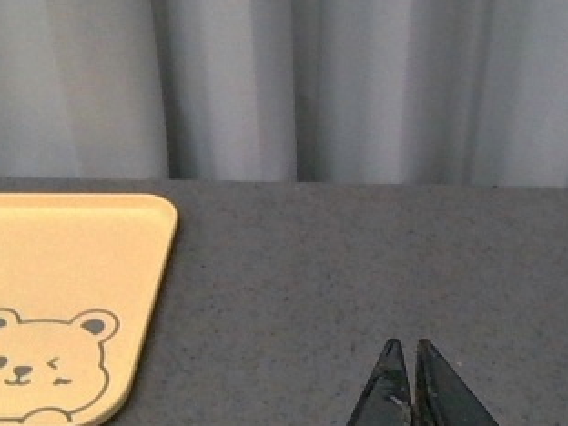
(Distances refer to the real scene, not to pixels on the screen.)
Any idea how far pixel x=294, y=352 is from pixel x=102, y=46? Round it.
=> Pixel x=294, y=352 and pixel x=102, y=46 sit about 28cm from each other.
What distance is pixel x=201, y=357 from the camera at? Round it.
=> Pixel x=201, y=357 lies at roughly 45cm from the camera.
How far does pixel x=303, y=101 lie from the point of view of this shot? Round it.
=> Relative to the camera, pixel x=303, y=101 sits at a depth of 62cm.
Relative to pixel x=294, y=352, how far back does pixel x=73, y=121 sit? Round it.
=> Pixel x=73, y=121 is more remote from the camera than pixel x=294, y=352 by 14cm.
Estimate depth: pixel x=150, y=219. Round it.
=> The scene depth at pixel x=150, y=219 is 57cm.
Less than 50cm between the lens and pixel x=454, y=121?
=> no
